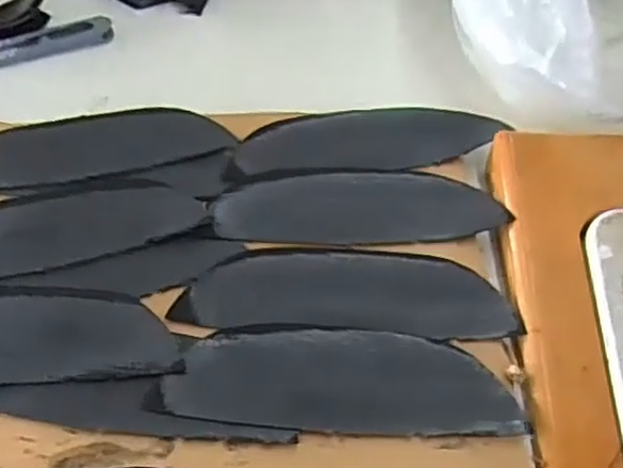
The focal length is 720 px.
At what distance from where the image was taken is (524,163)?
0.350 metres

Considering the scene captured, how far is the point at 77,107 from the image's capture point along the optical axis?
15.70 inches

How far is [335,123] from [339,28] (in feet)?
0.356

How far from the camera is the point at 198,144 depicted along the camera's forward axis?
37.2 centimetres

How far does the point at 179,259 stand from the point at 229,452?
0.098 meters

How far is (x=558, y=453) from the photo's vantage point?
0.902 feet

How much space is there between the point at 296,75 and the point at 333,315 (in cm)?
18.9

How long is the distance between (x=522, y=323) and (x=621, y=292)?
45mm

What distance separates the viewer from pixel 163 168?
0.359m

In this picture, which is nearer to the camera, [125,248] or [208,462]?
[208,462]

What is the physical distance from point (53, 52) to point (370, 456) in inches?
12.19

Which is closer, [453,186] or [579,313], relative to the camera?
[579,313]

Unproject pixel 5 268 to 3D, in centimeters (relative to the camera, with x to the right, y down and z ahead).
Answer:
(-13.7, 1.5, 32.1)

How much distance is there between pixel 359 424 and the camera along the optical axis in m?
0.276

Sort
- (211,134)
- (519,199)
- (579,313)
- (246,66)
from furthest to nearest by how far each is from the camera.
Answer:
1. (246,66)
2. (211,134)
3. (519,199)
4. (579,313)

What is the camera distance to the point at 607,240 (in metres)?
0.322

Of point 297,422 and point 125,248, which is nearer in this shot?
point 297,422

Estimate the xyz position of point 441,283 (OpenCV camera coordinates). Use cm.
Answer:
(5.8, 2.2, 32.1)

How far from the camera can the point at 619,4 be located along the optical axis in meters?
0.496

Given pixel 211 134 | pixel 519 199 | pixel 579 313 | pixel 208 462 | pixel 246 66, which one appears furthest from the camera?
pixel 246 66

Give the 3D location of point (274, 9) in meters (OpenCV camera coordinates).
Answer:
(-0.025, -0.148, 0.481)

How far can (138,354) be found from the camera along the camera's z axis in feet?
0.958
